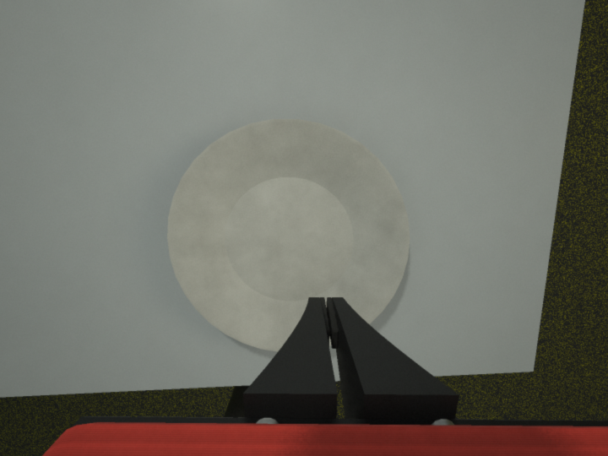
<question>does the plate at x=285, y=229 exceed 0.31m in distance from the camera
Return a boolean.</question>
<answer>False</answer>
<question>the point at x=247, y=107 or the point at x=67, y=377 nearer to camera</question>
<answer>The point at x=247, y=107</answer>
<question>Tell me how far into the scene the point at x=143, y=158 sits, measured from the camera. Measure in metres.</question>
<answer>About 0.233m</answer>
<question>How far is the point at x=417, y=12 from me, looking through this camera? Measure in metres.</question>
<answer>About 0.203m</answer>
<question>The point at x=457, y=348 or the point at x=97, y=45, which one's closer?</question>
<answer>The point at x=97, y=45</answer>
<question>Looking at this photo, what's the depth of the point at x=50, y=340? Measure in metres.</question>
<answer>About 0.280m</answer>
<question>Estimate the real-world distance between the point at x=97, y=45 and the plate at x=285, y=229. Measure in metres.</question>
<answer>About 0.225m</answer>
